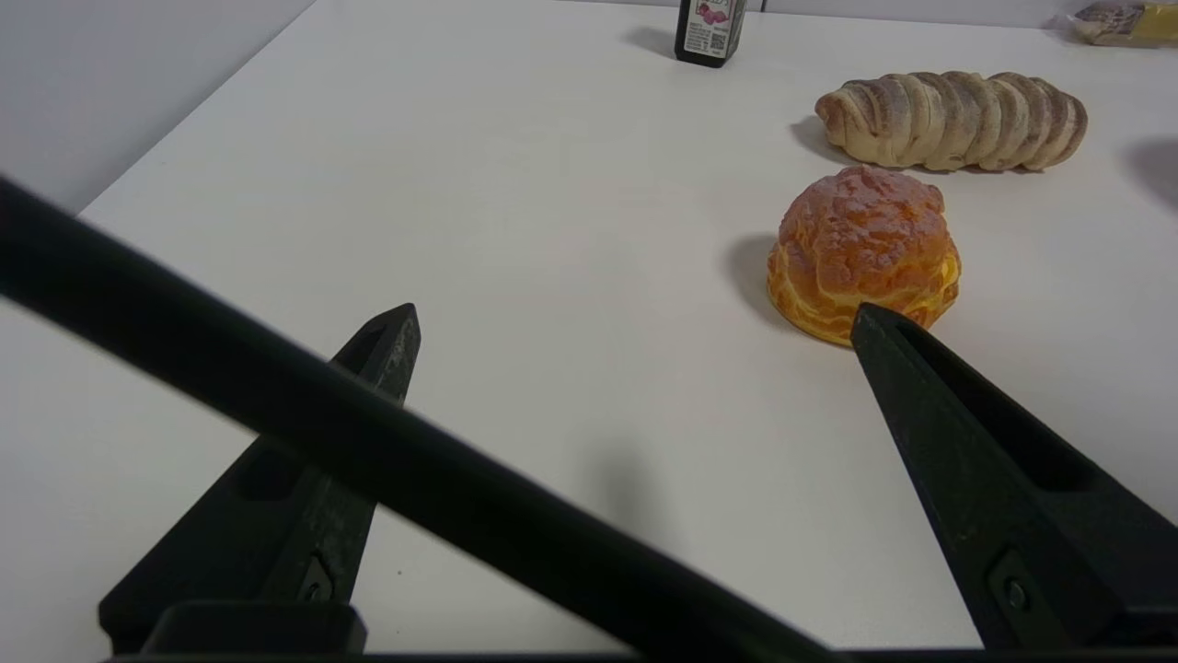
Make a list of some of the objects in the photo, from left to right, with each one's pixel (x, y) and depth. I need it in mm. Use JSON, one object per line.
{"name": "round brown bread bun", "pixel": [857, 235], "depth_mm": 215}
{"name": "twisted bread loaf", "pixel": [950, 121], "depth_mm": 327}

